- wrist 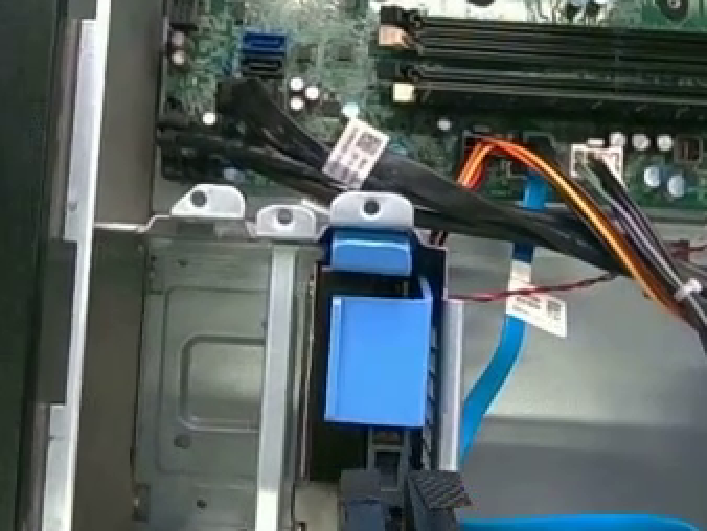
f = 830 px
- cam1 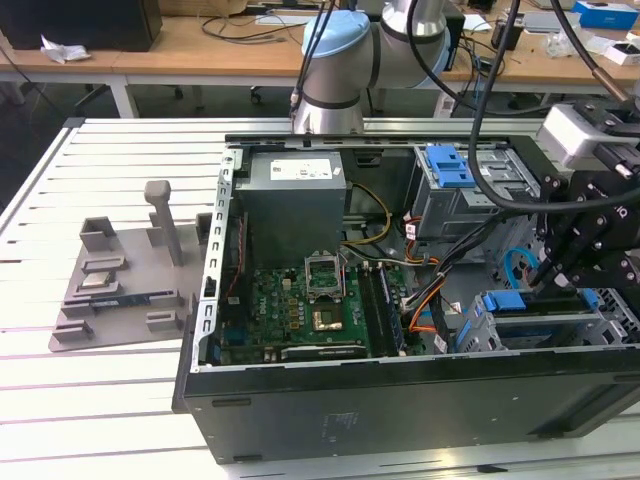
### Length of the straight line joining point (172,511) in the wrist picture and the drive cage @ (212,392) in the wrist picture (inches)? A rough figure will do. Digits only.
2

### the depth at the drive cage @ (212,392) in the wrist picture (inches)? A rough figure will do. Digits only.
13

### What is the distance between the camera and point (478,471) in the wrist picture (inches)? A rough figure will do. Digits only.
13

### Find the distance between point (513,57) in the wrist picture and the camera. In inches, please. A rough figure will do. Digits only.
12

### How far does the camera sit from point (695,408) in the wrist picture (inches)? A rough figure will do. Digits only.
13

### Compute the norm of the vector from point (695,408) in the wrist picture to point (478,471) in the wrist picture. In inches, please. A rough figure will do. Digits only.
4

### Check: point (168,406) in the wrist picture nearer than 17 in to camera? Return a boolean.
True

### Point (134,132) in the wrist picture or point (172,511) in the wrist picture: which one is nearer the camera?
point (134,132) in the wrist picture

